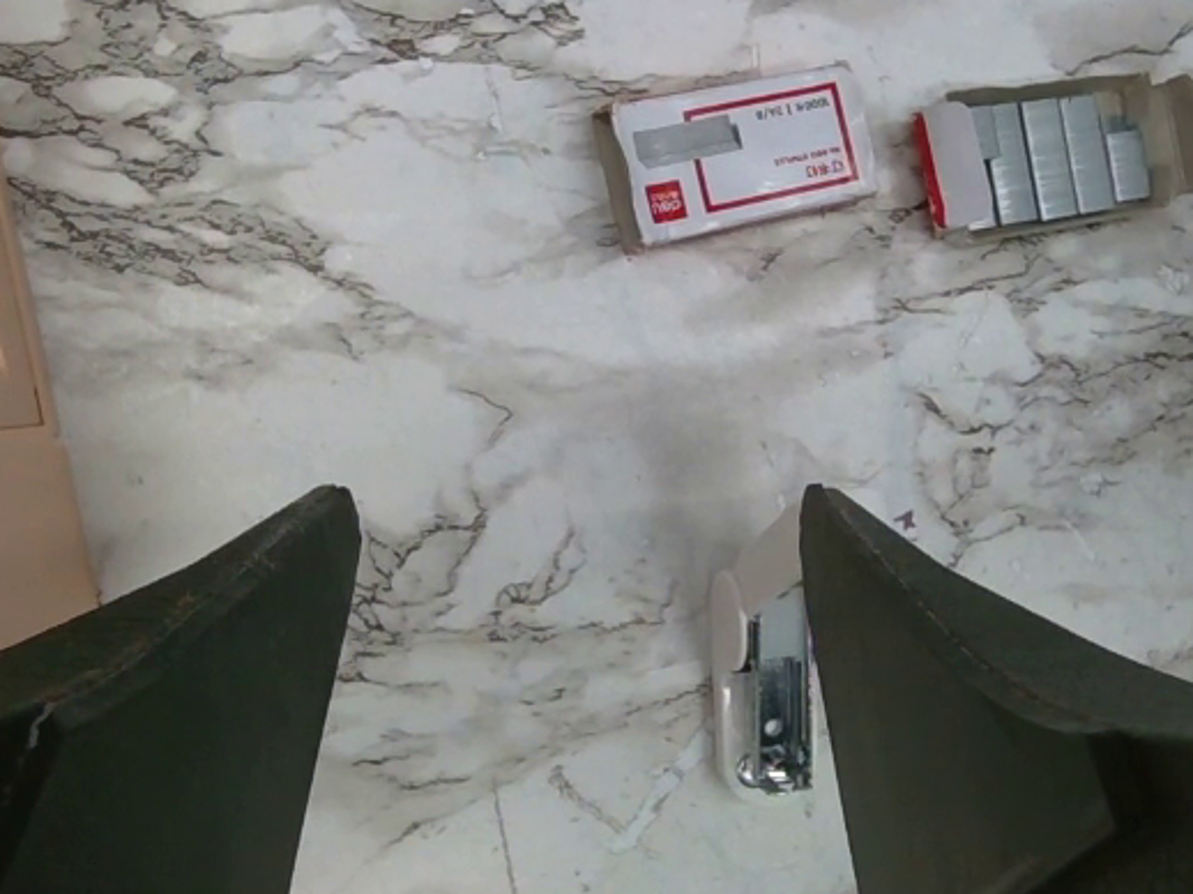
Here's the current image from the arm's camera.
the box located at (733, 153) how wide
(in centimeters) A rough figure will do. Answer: Roughly 4 cm
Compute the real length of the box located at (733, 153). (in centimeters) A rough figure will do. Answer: Roughly 7 cm
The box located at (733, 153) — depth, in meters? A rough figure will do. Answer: Roughly 0.26 m
